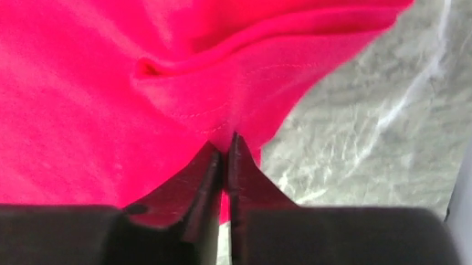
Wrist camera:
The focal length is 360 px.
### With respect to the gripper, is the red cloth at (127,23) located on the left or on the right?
Left.

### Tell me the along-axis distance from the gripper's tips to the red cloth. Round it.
3cm.

